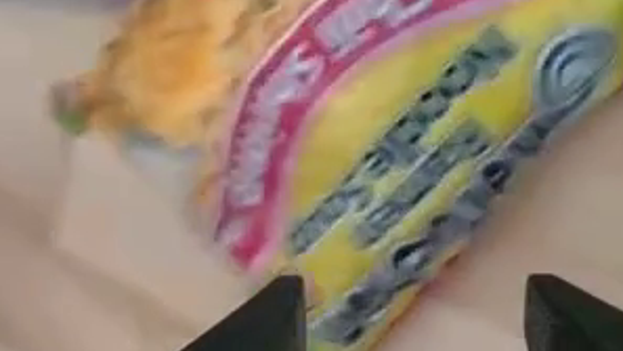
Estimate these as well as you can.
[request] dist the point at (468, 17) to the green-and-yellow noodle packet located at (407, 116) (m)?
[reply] 0.025 m
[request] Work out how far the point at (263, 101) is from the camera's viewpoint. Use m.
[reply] 0.160 m
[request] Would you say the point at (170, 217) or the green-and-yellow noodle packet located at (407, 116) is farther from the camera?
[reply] the point at (170, 217)
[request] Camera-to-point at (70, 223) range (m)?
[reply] 0.244 m
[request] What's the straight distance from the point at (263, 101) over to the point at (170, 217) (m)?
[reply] 0.076 m
